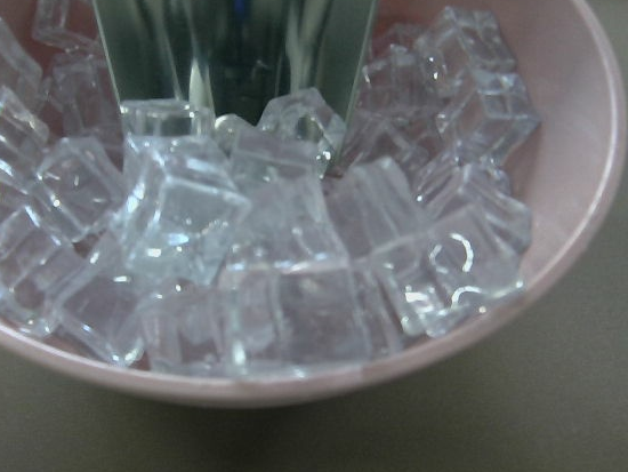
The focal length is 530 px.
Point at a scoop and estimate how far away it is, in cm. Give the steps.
Position in the image: (223, 38)
Edge pixels: (104, 44), (367, 44)
Size in pixels = 367 − 104 = 263 px
Physical size ≈ 8.1 cm
Depth = focal length × physical size / size in pixels = 530 × 8.1 / 263 = 16.3 cm
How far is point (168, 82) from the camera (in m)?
0.168
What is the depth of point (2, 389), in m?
0.188
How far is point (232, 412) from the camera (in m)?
0.187
